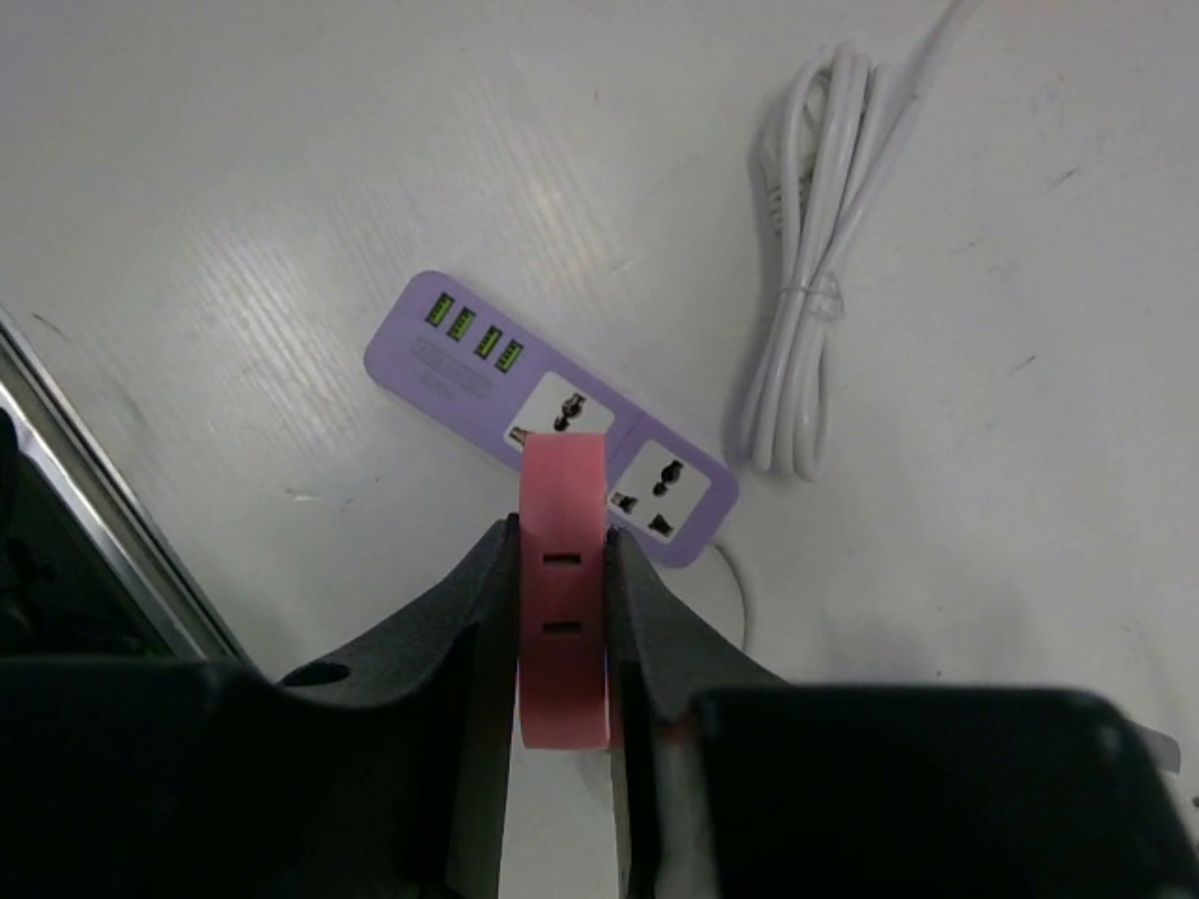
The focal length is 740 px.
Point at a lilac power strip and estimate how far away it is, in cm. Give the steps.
Position in the image: (446, 351)
Endpoints: (388, 314), (718, 524)
Size in the image = √((718 - 388)² + (524 - 314)²) = 391 px
Real size ≈ 15.8 cm
Depth = focal length · real size / size in the image = 740 · 15.8 / 391 = 29.9 cm
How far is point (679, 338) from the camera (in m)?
0.324
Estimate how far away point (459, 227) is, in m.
0.302
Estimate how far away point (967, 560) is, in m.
0.367
